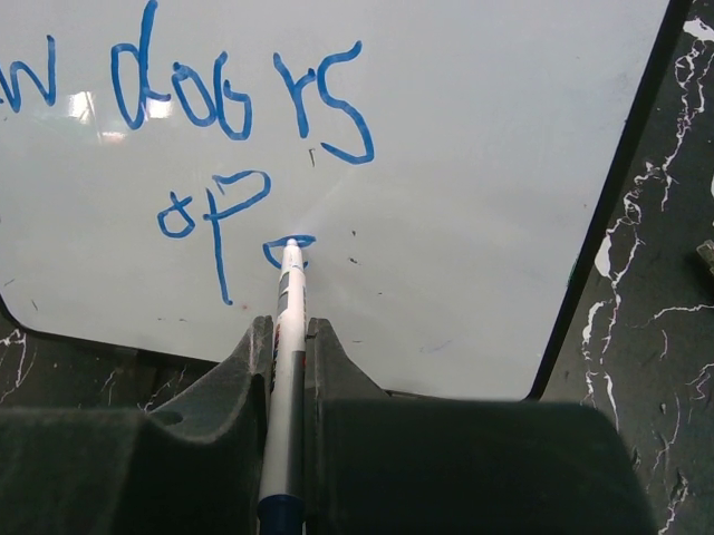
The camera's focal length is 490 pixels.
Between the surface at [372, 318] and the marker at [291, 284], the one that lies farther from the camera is the surface at [372, 318].
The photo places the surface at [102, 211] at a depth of 0.21 metres.
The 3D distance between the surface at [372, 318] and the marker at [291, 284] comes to 0.07 metres.
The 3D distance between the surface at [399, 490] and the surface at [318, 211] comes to 0.17 metres.
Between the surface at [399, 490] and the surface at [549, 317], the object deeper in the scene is the surface at [549, 317].
